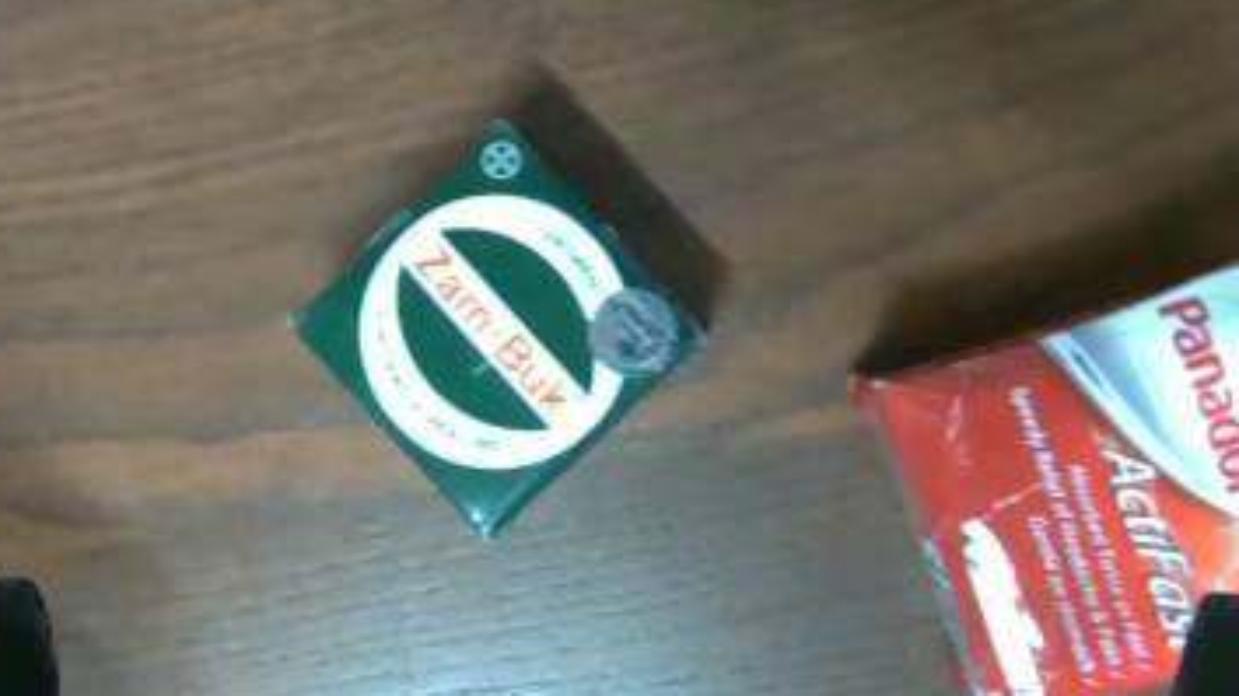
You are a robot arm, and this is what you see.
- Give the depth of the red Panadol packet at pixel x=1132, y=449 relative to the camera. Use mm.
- 210 millimeters.
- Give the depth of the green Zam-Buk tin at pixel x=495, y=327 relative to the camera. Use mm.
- 233 millimeters.
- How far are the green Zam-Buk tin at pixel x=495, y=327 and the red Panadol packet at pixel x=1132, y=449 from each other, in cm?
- 12.4 centimeters.
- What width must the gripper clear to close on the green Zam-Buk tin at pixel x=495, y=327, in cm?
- 6.1 centimeters.
